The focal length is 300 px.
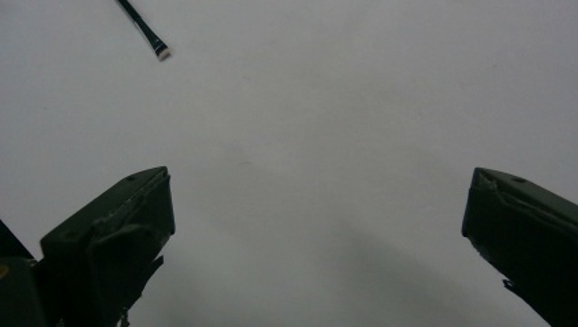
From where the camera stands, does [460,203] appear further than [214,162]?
No

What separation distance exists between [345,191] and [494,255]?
0.276 feet

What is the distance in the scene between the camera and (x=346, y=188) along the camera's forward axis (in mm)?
156

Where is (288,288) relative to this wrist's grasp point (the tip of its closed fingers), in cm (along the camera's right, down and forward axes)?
(-0.9, 5.2, 2.6)

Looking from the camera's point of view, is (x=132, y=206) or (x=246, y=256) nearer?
(x=132, y=206)

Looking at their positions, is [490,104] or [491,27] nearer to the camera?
[490,104]

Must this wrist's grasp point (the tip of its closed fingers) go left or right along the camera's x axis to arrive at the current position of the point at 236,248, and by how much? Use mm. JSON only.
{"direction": "left", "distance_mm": 35}

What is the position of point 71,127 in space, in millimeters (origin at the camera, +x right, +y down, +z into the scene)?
(-146, -24, 198)

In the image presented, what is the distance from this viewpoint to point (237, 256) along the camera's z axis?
0.15m

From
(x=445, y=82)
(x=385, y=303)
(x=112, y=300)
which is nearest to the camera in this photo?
(x=112, y=300)

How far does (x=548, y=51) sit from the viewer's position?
178 millimetres

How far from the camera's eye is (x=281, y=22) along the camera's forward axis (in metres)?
0.22

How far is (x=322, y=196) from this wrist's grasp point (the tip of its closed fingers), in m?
0.04

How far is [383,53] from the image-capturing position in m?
0.19

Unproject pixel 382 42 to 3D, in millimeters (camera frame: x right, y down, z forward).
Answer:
(63, -80, 197)

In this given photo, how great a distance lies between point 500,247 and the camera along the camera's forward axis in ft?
0.24

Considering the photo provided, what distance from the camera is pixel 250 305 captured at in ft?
0.45

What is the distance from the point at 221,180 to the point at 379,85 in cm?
11.1

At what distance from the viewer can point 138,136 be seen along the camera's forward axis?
0.19 meters

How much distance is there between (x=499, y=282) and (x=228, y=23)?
0.758 feet

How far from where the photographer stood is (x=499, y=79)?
0.570ft

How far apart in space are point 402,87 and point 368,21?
2.47 inches

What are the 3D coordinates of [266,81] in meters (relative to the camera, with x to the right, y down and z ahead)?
(-0.014, -0.054, 0.195)

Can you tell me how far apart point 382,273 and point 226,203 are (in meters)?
0.09

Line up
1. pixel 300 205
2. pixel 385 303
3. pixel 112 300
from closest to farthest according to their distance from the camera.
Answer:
pixel 112 300 < pixel 385 303 < pixel 300 205

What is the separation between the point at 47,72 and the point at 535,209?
300 millimetres

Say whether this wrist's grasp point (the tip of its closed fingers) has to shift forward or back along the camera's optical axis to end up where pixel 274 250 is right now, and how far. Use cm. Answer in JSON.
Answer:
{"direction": "forward", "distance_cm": 3.4}
